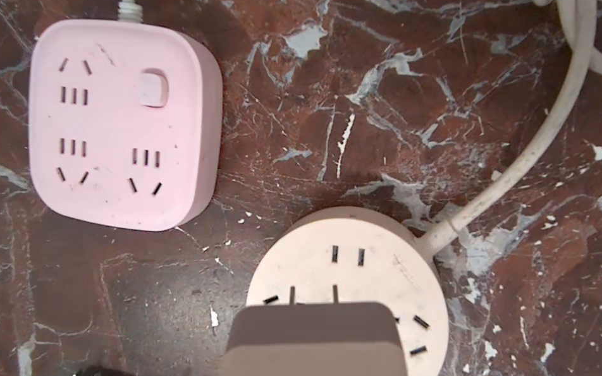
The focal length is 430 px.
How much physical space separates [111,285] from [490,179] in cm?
22.9

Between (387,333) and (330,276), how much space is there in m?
0.111

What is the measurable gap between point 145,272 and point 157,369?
0.059 meters

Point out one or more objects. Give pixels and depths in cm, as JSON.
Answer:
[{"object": "round socket hub", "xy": [349, 263], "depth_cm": 20.6}, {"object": "pale pink charger plug", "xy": [314, 368], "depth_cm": 9.1}]

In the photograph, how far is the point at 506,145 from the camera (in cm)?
21.2

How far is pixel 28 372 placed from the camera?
291 mm

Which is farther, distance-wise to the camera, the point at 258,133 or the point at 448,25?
the point at 258,133

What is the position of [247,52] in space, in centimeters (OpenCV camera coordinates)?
(-2.9, -6.9, 23.3)

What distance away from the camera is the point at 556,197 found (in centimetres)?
21.0

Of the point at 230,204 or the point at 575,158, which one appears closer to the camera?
the point at 575,158

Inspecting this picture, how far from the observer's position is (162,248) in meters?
0.259

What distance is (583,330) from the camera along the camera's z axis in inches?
8.49

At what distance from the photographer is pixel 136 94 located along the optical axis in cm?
21.6

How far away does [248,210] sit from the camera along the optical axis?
0.802 feet

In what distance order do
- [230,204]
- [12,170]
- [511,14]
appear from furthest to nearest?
[12,170], [230,204], [511,14]

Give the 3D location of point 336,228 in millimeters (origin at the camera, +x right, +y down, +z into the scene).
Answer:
(17, 18, 205)

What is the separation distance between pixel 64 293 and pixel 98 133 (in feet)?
0.375

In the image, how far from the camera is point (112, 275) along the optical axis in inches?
10.56
